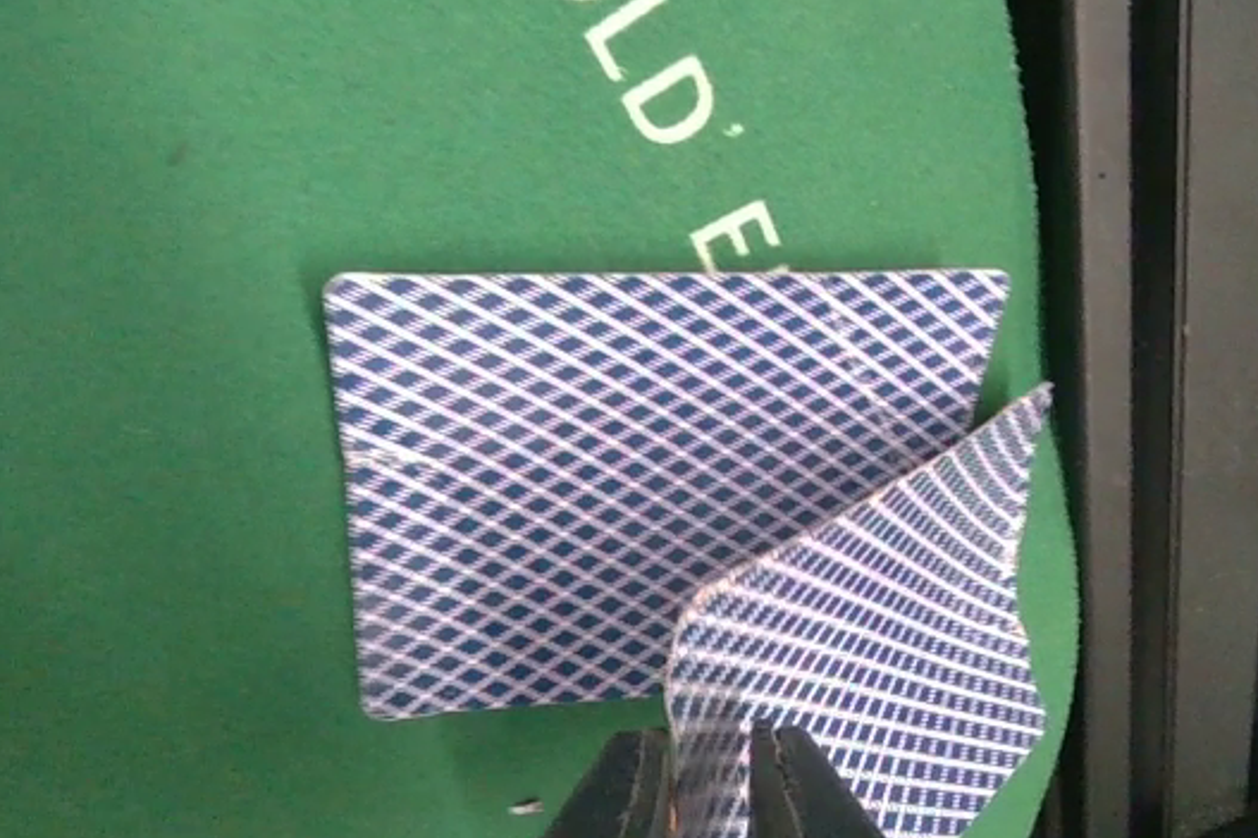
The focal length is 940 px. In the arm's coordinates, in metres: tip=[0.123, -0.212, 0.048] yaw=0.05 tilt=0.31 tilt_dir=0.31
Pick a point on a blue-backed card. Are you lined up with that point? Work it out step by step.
Blue-backed card: pixel (624, 481)
Where the gripper would land: (669, 687)
Gap right in the image ≈ 0.000 m
Gap up in the image ≈ 0.018 m
Image right, in the arm's axes = (cos(yaw), sin(yaw)) = (cos(0.05), sin(0.05)) = (0.999, 0.050)
Image up, in the arm's axes = (-sin(yaw), cos(yaw)) = (-0.050, 0.999)
Move = gap right × image right + gap up × image up = 0.000 × (0.999, 0.050) + 0.018 × (-0.050, 0.999) = (-0.001, 0.018) m
New position = tip + move = (0.123, -0.212) + (-0.001, 0.018) = (0.122, -0.194) m
Length of the move = √((-0.001)² + 0.018²) = 0.018 m
Lined up (within 0.02 m)? 0.018 < 0.02, so yes
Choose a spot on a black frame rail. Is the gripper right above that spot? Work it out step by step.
Black frame rail: pixel (1199, 459)
Where the gripper would land: (669, 687)
Gap right in the image ≈ 0.101 m
Gap up in the image ≈ 0.006 m
Image right, in the arm's axes = (cos(yaw), sin(yaw)) = (cos(0.05), sin(0.05)) = (0.999, 0.050)
Image up, in the arm's axes = (-sin(yaw), cos(yaw)) = (-0.050, 0.999)
Move = gap right × image right + gap up × image up = 0.101 × (0.999, 0.050) + 0.006 × (-0.050, 0.999) = (0.101, 0.011) m
New position = tip + move = (0.123, -0.212) + (0.101, 0.011) = (0.224, -0.201) m
Length of the move = √(0.101² + 0.011²) = 0.102 m
Lined up (within 0.02 m)? 0.102 ≥ 0.02, so no
